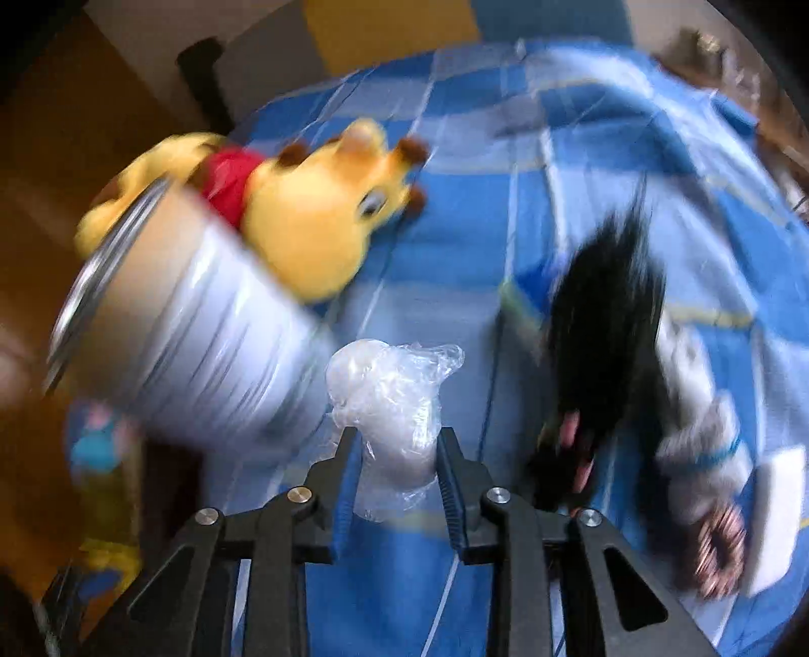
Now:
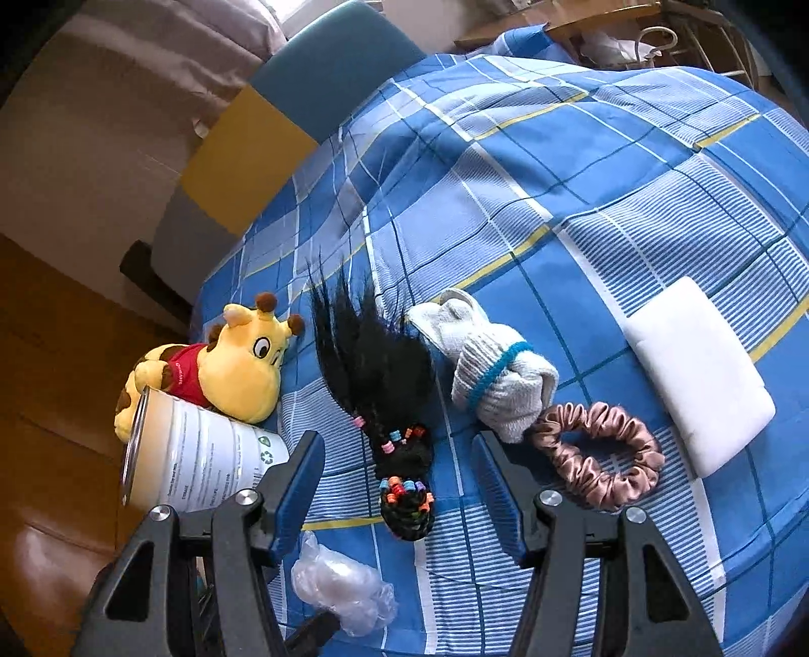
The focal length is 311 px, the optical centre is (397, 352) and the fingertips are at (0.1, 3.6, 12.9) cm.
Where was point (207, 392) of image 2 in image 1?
[260, 225]
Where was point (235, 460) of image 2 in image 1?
[270, 363]
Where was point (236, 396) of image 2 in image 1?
[304, 255]
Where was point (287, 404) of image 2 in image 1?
[360, 299]
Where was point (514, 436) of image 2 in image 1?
[693, 517]
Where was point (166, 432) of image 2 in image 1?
[172, 274]
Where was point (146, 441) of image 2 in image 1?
[130, 277]
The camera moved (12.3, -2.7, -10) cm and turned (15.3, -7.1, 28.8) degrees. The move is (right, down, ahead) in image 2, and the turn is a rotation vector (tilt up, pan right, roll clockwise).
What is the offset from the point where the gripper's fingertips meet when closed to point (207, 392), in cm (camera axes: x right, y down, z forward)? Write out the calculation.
In image 1: (260, 225)
Lens distortion: too large to triangulate
Depth ≈ 28.6 cm
Right of the camera ≈ -20.3 cm
Down from the camera ≈ 4.2 cm
Offset = (right, down, depth) − fingertips = (-20.3, 4.2, 28.6) − (0.1, 3.6, 12.9) = (-20.4, 0.6, 15.7) cm
If I closed now, would that point be between the fingertips? no
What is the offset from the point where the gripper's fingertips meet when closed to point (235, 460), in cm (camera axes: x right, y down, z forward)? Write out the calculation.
In image 1: (270, 363)
Lens distortion: too large to triangulate
Depth ≈ 25.0 cm
Right of the camera ≈ -15.2 cm
Down from the camera ≈ 10.0 cm
Offset = (right, down, depth) − fingertips = (-15.2, 10.0, 25.0) − (0.1, 3.6, 12.9) = (-15.3, 6.4, 12.1) cm
If I closed now, would that point be between the fingertips? no
